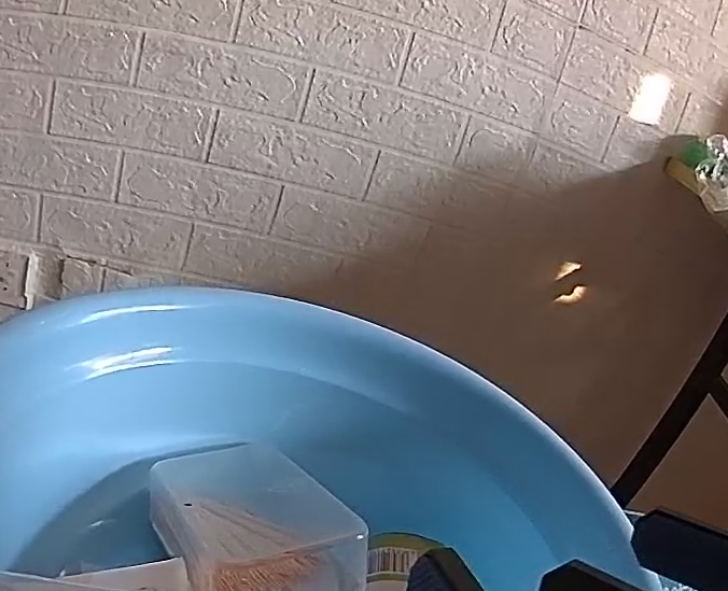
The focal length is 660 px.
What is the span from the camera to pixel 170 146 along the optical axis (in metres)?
0.761

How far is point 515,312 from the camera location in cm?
93.5

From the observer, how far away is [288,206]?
0.820 m

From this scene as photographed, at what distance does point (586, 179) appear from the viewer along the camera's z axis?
33.61 inches

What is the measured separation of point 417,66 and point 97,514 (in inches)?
25.99

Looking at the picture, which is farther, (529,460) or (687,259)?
(687,259)

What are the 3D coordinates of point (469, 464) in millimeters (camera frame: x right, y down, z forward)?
(46, 69, 273)

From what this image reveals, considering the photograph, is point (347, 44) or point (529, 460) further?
point (347, 44)

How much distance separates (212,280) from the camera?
0.853 metres

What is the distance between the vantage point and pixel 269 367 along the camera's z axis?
0.280m

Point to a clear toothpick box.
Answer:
[259, 519]

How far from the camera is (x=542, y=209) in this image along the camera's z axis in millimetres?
867

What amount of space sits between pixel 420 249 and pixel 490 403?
60.3cm

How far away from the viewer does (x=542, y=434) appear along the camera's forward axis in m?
0.264

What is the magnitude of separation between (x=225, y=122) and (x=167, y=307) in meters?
0.554

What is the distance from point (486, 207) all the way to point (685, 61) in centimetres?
36.1

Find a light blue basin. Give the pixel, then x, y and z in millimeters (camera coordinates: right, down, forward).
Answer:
(11, 400), at (-114, 33, 192)

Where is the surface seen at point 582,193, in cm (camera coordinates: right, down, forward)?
(30.1, -14.1, 86.3)

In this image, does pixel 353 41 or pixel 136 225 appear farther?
pixel 136 225
